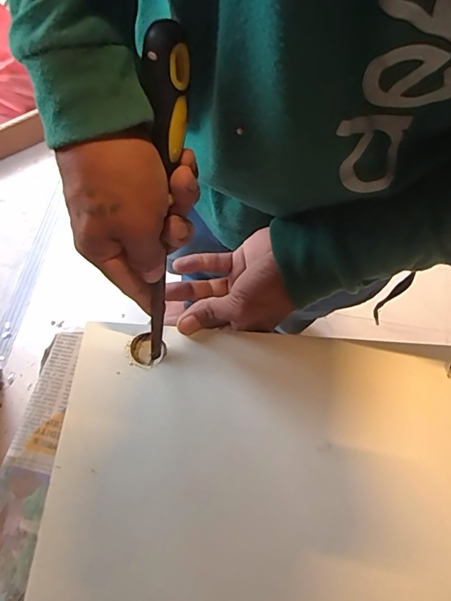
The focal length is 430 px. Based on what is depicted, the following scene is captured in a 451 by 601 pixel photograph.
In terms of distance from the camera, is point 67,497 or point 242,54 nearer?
point 242,54

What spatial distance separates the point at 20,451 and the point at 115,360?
0.371 ft

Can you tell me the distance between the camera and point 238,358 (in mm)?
385

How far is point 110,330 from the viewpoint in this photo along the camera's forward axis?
0.393 metres

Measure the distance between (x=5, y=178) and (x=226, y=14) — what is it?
1531 millimetres

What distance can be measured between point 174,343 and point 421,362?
21.9 cm

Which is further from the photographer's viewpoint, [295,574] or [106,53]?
[295,574]

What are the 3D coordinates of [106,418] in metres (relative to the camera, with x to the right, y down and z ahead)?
(-0.102, 0.101, 0.366)

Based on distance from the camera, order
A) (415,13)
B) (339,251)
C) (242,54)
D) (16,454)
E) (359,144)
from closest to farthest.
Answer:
(415,13) < (242,54) < (359,144) < (339,251) < (16,454)

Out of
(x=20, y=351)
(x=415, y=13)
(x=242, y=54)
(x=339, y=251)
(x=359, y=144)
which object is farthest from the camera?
(x=20, y=351)

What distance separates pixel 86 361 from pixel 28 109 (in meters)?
1.411

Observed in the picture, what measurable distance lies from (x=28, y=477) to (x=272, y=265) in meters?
0.276

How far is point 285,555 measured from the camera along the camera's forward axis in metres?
0.335

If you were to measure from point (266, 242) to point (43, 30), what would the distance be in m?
0.216

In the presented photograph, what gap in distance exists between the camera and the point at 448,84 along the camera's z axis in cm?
22.7

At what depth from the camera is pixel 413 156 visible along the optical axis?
28.2cm

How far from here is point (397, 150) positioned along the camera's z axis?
0.283 m

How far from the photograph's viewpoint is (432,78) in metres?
0.228

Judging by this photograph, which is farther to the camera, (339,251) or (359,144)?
(339,251)

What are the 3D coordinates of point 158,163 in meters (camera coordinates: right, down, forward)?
(-0.040, -0.081, 0.253)

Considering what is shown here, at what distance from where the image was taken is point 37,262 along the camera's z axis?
1313 millimetres

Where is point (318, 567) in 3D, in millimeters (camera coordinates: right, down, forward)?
(71, 205, 329)

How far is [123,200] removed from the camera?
0.247 metres
